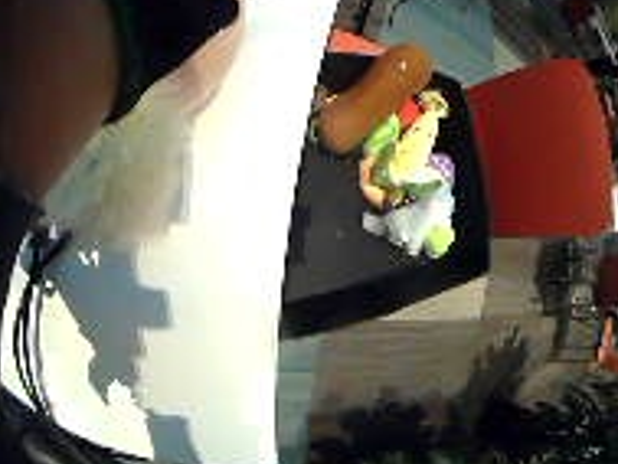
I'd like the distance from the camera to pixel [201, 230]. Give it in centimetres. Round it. 13 centimetres.
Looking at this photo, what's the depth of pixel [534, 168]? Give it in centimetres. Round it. 30 centimetres.
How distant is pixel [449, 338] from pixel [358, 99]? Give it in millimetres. 1330 millimetres.
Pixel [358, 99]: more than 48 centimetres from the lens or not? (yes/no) No.
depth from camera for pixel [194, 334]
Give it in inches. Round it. 5 inches.
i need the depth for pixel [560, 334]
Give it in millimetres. 1495 millimetres.
